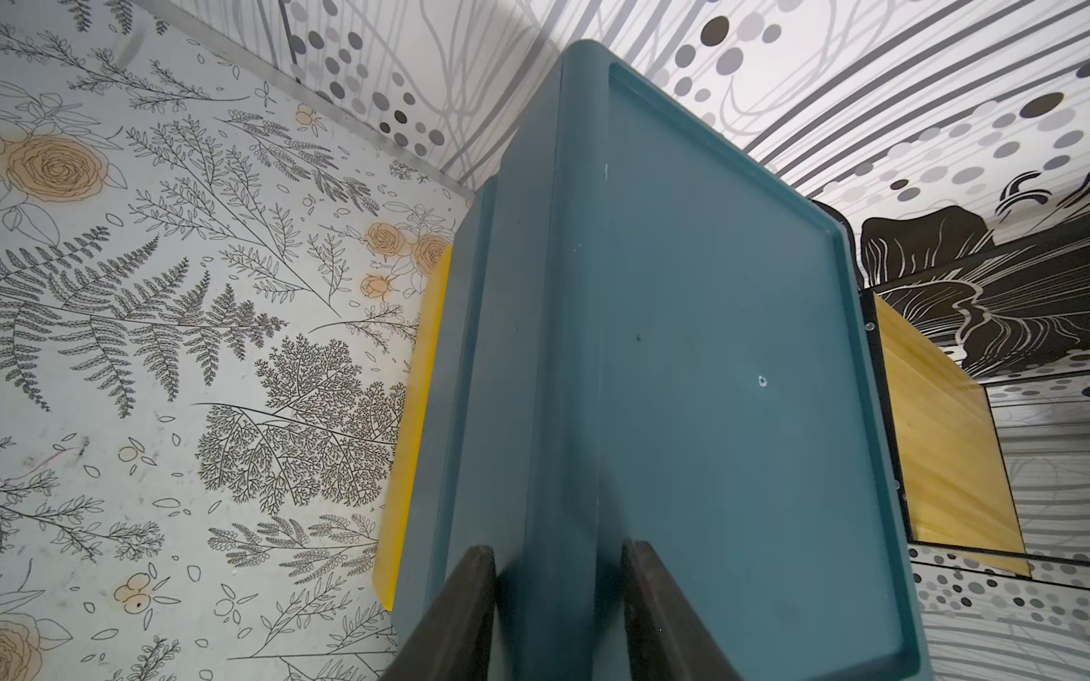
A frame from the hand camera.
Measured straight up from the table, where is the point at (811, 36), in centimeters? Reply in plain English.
It's 23.3 cm up.
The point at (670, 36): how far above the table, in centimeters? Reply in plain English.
It's 18.1 cm up.
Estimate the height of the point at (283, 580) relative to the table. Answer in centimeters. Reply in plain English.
Its height is 0.0 cm.
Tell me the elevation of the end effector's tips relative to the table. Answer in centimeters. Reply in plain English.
The drop is 21.3 cm.
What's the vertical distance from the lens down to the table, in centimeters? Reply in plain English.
The camera is at 30.2 cm.
